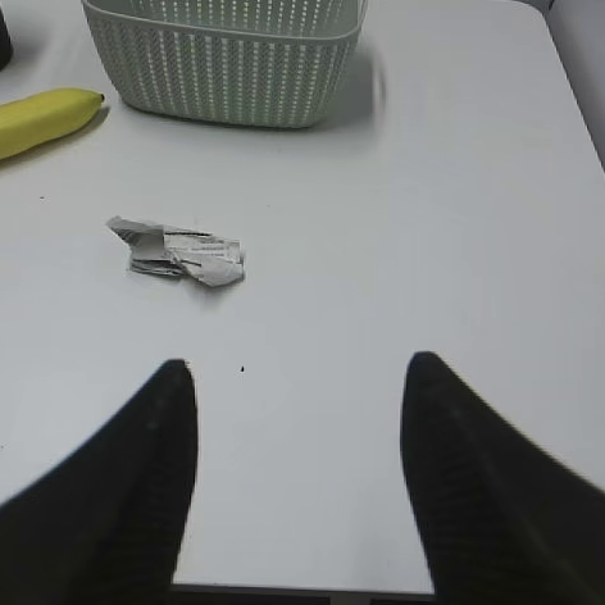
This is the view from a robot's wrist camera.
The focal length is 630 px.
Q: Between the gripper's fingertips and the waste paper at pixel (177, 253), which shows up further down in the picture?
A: The gripper's fingertips are further down in the picture.
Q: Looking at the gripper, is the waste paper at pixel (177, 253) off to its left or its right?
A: For the waste paper at pixel (177, 253), it's left.
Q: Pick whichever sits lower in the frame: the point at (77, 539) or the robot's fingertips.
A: In the frame, the point at (77, 539) appears lower than the robot's fingertips.
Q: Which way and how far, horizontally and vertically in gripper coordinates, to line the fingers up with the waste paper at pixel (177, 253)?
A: Shift 0.08 meters to the left and 0.08 meters down.
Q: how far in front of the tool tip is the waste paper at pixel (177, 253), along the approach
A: Looks like 0.28 meters.
